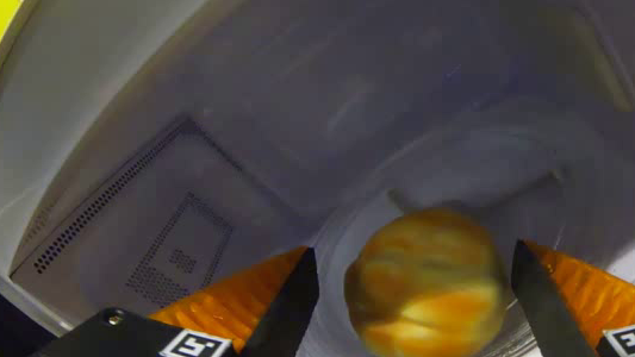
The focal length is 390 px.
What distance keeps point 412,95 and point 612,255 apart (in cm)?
18.1

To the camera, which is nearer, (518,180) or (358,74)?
(518,180)

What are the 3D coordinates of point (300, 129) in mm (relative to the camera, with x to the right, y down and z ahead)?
(-13, -41, 286)

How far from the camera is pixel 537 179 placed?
0.597 feet

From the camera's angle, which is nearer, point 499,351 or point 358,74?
point 499,351

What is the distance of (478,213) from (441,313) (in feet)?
0.32

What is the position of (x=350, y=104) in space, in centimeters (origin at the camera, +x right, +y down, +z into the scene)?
(2.3, -6.0, 27.0)

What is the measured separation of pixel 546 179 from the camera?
17.8 cm

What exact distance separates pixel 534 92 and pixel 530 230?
0.11 m

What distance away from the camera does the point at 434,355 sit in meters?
0.12

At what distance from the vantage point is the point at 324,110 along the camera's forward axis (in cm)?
27.4

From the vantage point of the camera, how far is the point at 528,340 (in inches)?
5.12

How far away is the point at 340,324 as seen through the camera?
21.5cm

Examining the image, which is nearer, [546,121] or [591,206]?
[591,206]

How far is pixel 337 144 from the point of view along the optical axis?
29.2 cm

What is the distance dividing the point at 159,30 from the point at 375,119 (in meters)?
0.22

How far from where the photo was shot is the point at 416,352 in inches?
4.77

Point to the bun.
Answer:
(425,287)
